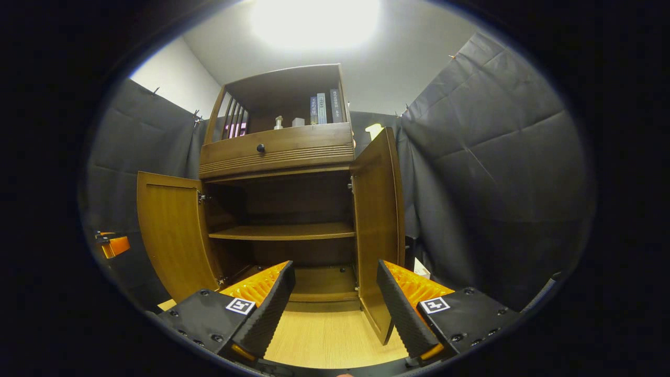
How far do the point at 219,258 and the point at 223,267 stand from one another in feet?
0.173

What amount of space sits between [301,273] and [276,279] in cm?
75.9

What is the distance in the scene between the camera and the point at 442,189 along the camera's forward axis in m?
0.913

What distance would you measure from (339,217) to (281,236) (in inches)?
16.43

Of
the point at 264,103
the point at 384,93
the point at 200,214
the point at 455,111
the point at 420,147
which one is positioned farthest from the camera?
the point at 384,93

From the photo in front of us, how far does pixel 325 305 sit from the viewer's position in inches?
23.27

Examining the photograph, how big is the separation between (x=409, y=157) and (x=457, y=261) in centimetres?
98.8

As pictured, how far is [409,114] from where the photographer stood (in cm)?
121.6

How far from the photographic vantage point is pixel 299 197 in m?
0.853

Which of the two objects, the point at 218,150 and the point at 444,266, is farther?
the point at 444,266

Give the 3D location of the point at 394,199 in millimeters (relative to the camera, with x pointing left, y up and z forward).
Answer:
(-78, -11, 216)

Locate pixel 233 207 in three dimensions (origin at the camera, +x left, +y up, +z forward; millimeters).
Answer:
(490, -82, 699)

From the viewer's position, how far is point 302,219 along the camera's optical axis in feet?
2.791

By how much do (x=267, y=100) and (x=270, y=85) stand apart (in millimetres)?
137

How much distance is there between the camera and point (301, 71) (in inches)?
23.43

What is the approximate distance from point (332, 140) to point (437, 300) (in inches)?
20.12

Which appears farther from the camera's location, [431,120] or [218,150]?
[431,120]

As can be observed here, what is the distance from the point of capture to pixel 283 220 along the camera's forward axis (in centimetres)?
85.2

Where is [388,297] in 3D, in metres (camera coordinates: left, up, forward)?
(-0.039, -0.089, 0.098)

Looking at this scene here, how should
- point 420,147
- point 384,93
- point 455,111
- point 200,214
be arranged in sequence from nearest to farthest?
point 200,214 → point 455,111 → point 420,147 → point 384,93

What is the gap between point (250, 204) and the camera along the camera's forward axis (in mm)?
843

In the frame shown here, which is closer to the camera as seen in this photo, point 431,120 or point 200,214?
point 200,214

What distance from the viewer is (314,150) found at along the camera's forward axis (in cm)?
49.6
